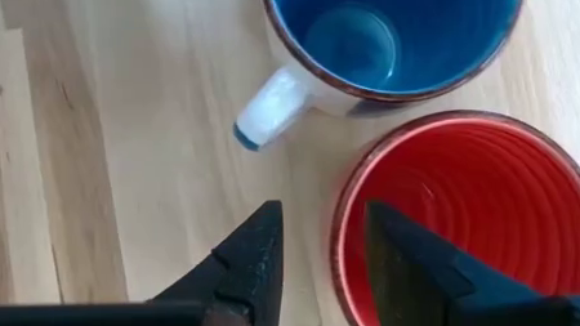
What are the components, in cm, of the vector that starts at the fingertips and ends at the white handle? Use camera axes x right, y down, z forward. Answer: (-1.3, -3.4, 4.0)
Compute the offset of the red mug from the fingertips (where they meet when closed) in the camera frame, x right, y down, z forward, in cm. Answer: (8.1, 0.2, 6.3)
